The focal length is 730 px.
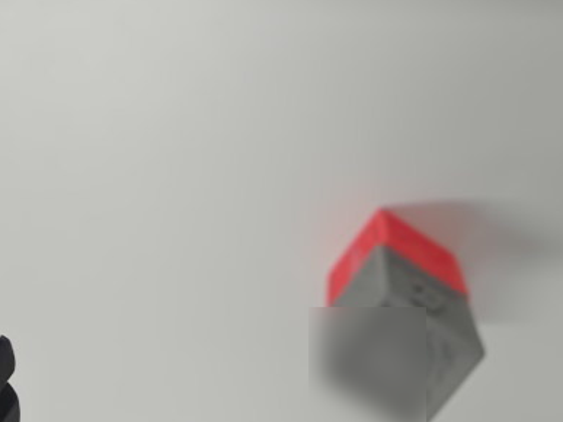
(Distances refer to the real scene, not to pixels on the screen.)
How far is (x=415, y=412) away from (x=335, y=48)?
0.189 meters

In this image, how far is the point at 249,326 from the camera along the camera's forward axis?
453 mm

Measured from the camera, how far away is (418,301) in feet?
1.107

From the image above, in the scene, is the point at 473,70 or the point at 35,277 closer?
the point at 473,70

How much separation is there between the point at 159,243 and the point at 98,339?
0.075 meters

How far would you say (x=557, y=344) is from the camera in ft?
1.448

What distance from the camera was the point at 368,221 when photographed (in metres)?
0.423

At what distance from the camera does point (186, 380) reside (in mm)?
468

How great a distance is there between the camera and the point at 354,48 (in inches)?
15.42

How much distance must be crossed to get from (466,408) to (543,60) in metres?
0.218

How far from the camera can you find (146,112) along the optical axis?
0.413 m

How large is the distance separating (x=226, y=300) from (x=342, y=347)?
5.06 inches

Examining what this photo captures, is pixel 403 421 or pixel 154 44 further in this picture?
pixel 154 44

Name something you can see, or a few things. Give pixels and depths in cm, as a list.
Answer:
- white bench (137, 34): 39.8 cm
- red cube (392, 245): 38.0 cm
- grey cube (406, 347): 33.2 cm

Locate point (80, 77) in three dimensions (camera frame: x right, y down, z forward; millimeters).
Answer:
(-110, -73, 409)

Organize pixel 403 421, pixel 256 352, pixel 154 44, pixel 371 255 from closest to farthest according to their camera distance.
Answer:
pixel 403 421 < pixel 371 255 < pixel 154 44 < pixel 256 352

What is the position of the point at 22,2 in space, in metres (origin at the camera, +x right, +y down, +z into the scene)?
(-0.138, -0.112, 0.397)

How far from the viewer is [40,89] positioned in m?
0.413
